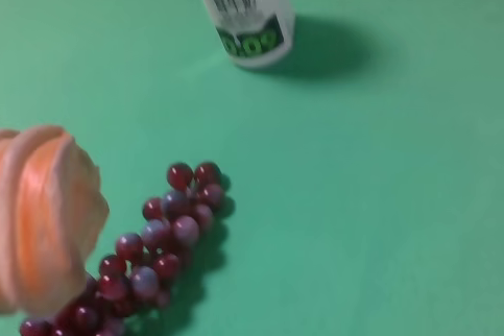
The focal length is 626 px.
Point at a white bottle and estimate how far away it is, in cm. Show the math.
Position in the image: (249, 20)
Opposite edges: (214, 26), (293, 26)
Span in the image = 293 - 214 = 79 px
Real span: about 6.1 cm
Depth = focal length * real span / span in the image = 626 * 6.1 / 79 = 48.3 cm
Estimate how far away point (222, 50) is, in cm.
52.8
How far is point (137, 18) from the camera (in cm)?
59.8
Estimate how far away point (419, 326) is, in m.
0.343
